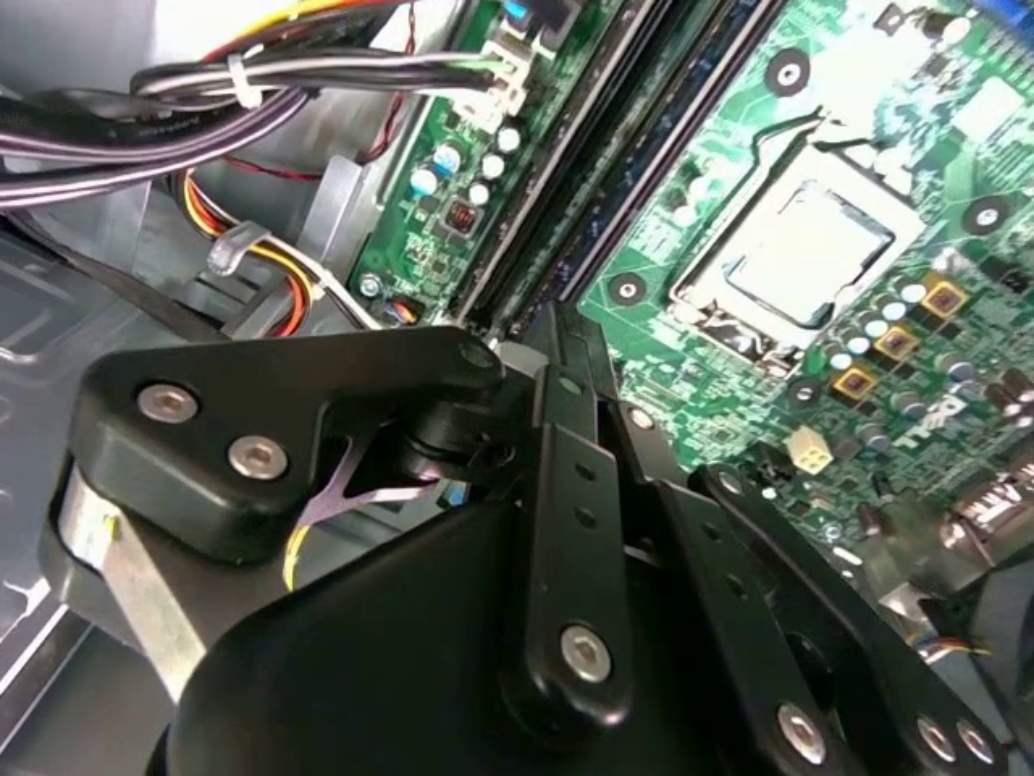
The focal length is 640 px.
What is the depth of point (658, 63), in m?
0.17
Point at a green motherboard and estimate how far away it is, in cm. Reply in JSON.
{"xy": [813, 303], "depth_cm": 20.0}
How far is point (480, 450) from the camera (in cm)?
11.5
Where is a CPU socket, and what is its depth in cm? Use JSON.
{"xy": [813, 230], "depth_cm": 18.8}
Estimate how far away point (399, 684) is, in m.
0.06
